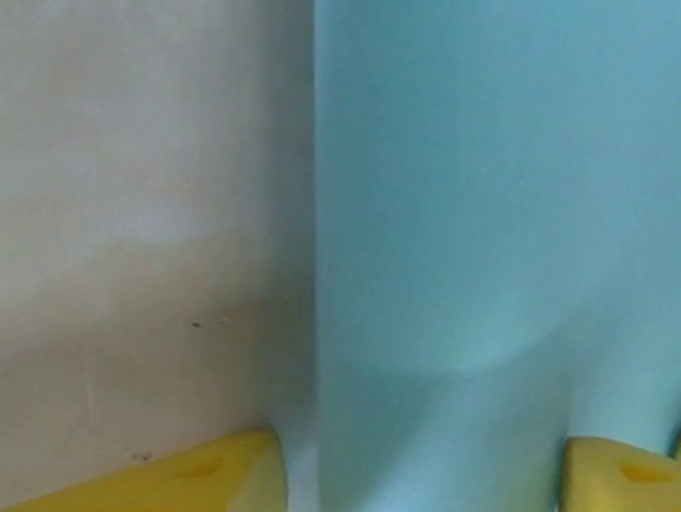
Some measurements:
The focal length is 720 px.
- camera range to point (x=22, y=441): 3.3 in
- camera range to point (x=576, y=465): 3.3 in
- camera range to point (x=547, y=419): 4.1 in
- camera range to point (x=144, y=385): 3.4 in
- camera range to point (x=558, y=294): 3.8 in
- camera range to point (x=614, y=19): 3.4 in
